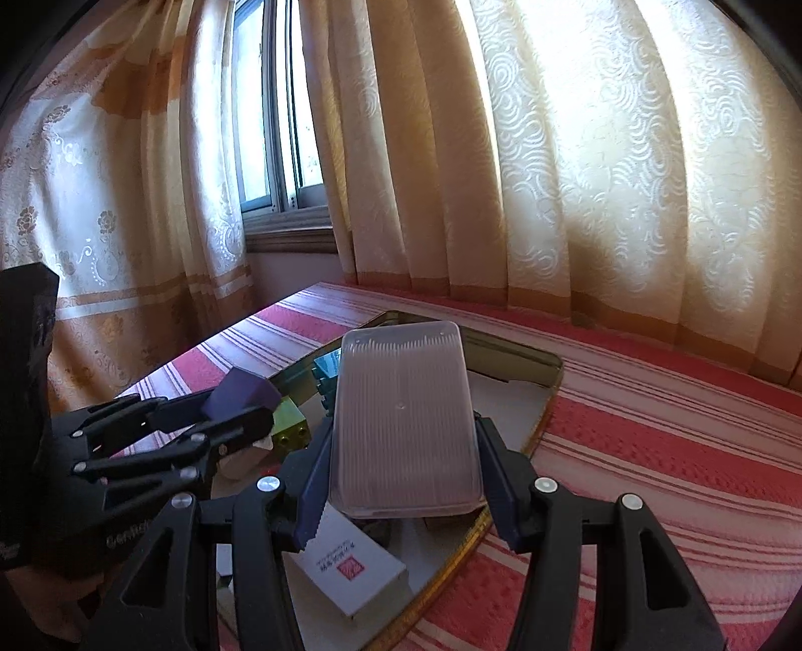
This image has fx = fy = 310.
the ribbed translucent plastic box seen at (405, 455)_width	5 centimetres
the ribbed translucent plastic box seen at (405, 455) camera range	10 centimetres
